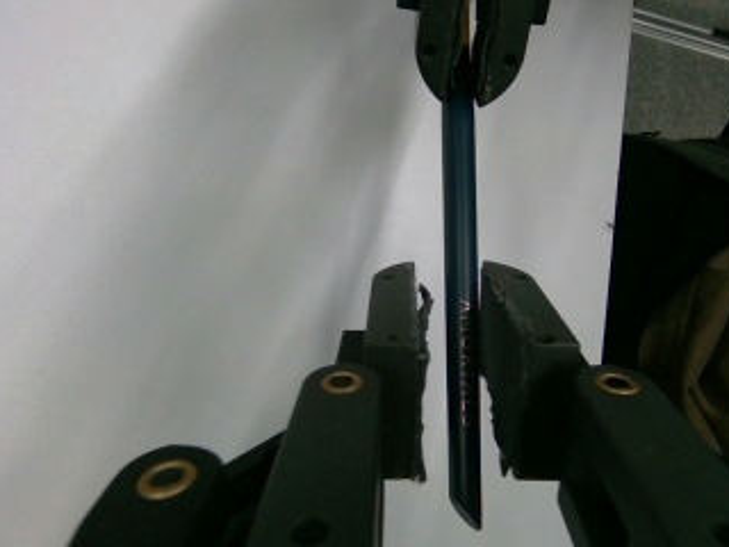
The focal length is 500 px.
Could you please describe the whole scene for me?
Two dark robotic grippers are seen over a plain white surface, one reaching in from the top and the other from the bottom. A slim, dark blue stick-like object runs from the upper gripper down between the jaws of the lower one. Along the right side there is some dark material, with a grey floor-like area in the upper corner.
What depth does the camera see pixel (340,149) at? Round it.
Estimated at 19 cm.
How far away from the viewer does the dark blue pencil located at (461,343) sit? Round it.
10 cm or so.
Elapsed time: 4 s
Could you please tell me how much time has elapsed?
The elapsed time is 4 seconds.
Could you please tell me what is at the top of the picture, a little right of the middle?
It is the dark tip of a second gripper.
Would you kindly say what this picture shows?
It shows a slender dark blue object, which looks like a pencil, held by a gripper at the top and passing between the open jaws of another gripper over a white surface.
